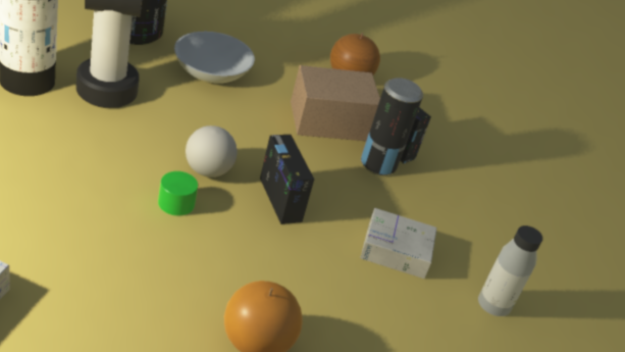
nearer the camera, the ball at pixel <211, 151> or the spot at <152, 32> - the ball at pixel <211, 151>
closer: the box at pixel <399, 243> or the spot at <355, 50> - the box at pixel <399, 243>
depth reading for the spot at <174, 224> - 41.8in
the spot at <202, 170> distance from viewpoint - 43.8in
